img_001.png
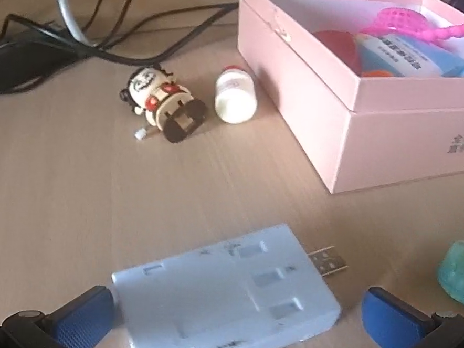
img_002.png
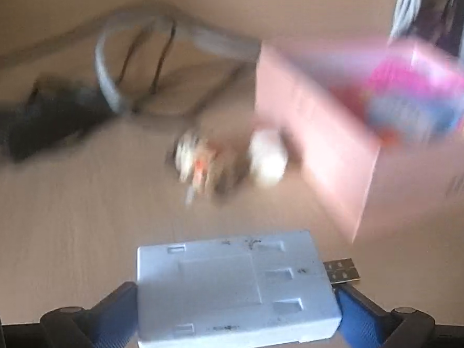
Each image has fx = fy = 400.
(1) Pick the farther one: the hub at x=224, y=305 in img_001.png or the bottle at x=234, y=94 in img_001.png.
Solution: The bottle.
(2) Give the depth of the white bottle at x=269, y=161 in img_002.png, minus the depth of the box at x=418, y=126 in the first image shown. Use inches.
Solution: 4.3 inches.
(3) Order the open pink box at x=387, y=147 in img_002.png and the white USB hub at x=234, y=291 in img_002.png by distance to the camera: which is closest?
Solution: The white USB hub.
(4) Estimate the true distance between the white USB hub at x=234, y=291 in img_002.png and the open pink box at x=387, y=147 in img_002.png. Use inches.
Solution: Approximately 5.3 inches.
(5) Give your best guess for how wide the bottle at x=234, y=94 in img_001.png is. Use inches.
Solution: Approximately 1.0 inches.
